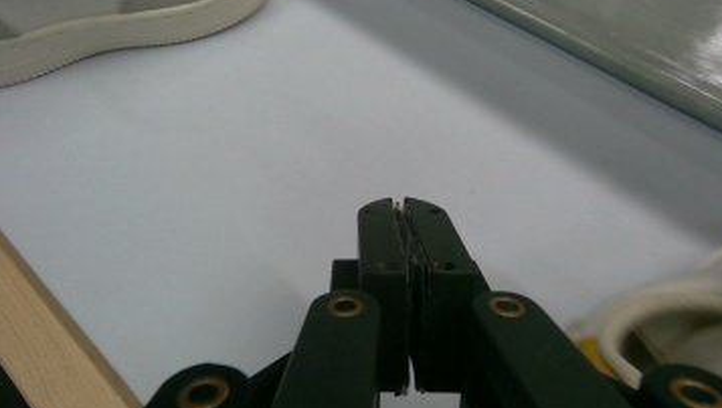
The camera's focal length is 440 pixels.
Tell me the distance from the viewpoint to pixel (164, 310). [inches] I'd say 5.8 in.
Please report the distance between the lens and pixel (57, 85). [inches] About 7.9 in from the camera.
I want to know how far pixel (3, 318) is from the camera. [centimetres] 14.5 cm or so.
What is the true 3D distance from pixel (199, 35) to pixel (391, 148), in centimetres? About 11.6 cm apart.
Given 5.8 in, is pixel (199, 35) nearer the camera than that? no
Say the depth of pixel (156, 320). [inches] Estimated at 5.7 in.
